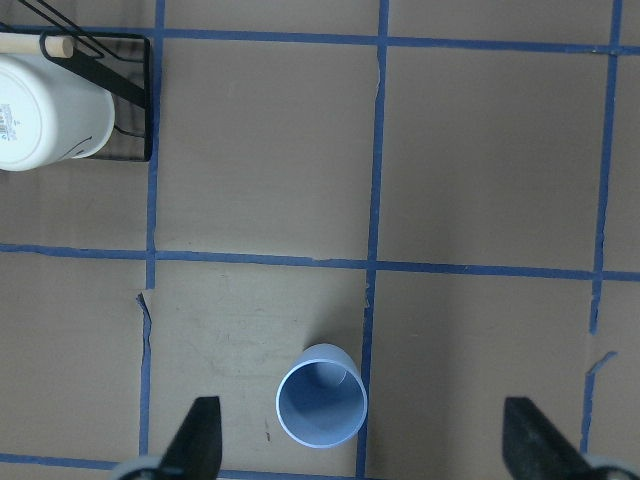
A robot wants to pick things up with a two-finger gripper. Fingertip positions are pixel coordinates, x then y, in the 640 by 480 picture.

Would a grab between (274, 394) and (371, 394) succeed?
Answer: Yes

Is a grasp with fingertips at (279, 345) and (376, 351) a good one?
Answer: No

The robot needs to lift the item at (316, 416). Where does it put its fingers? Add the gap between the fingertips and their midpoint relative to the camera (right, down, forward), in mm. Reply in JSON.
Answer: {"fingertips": [[274, 388], [371, 397]], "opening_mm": 90, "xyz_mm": [0, 140, 429]}

